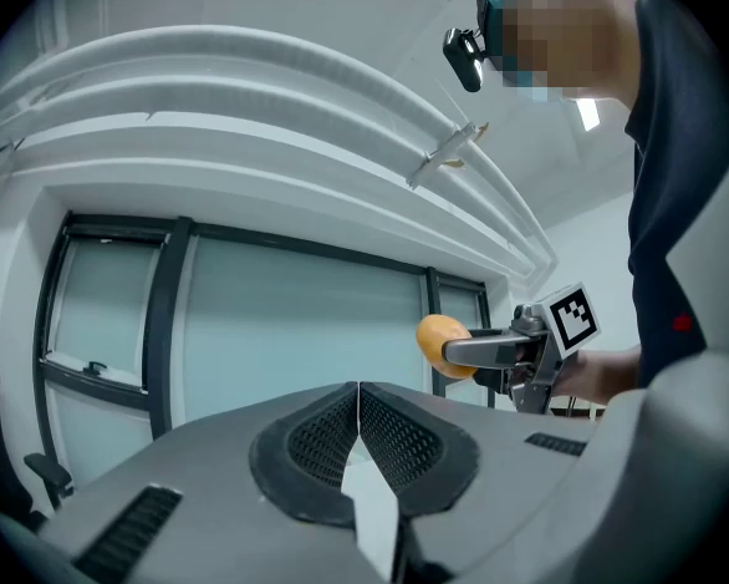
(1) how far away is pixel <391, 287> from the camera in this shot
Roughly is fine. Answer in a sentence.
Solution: Pixel <391, 287> sits about 137 centimeters away.
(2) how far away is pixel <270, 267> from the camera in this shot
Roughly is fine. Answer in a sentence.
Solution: Pixel <270, 267> sits about 98 centimeters away.
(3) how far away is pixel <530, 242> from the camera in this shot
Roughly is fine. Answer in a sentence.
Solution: Pixel <530, 242> sits about 157 centimeters away.
